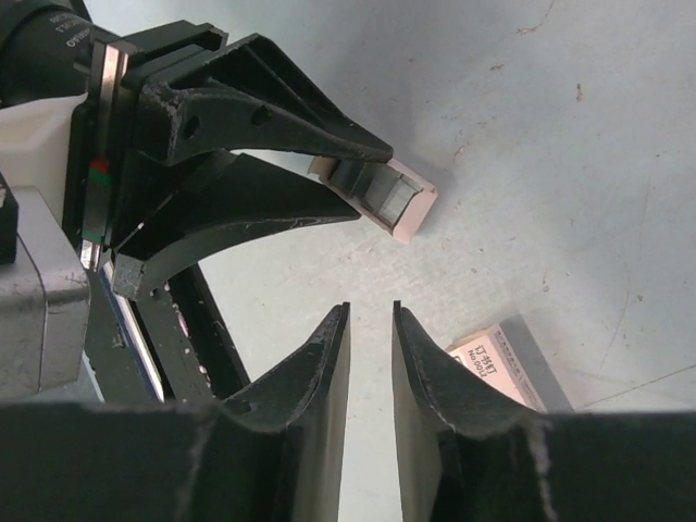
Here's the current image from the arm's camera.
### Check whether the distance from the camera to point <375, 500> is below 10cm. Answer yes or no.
no

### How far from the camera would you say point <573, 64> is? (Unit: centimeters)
18.9cm

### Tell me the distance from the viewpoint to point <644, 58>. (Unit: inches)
6.9in

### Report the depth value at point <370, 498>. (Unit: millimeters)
270mm

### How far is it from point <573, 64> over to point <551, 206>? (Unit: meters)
0.059m

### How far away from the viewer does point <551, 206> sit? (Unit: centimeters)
20.0cm

